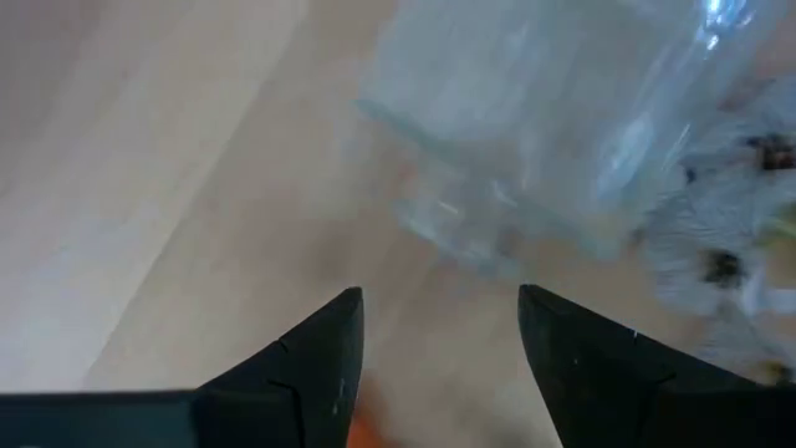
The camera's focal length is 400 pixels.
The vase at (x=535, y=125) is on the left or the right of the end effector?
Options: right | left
right
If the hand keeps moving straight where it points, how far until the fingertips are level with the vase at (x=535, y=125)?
0.015 metres
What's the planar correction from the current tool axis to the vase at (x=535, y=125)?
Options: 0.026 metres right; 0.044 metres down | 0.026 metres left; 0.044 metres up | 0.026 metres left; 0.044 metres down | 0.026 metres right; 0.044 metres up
0.026 metres right; 0.044 metres up
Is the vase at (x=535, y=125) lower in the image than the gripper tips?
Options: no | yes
no
